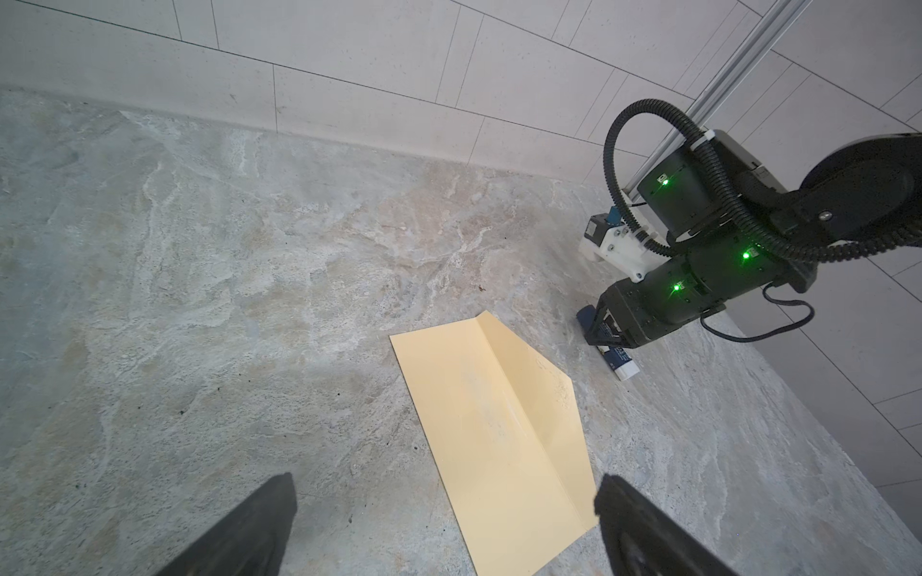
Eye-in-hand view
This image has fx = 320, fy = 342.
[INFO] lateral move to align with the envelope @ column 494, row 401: right 5 cm
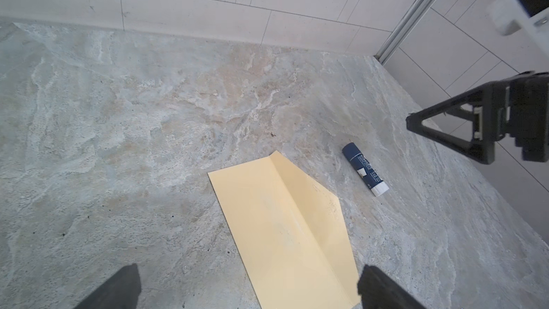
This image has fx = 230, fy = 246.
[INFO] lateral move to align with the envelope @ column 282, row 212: right 5 cm
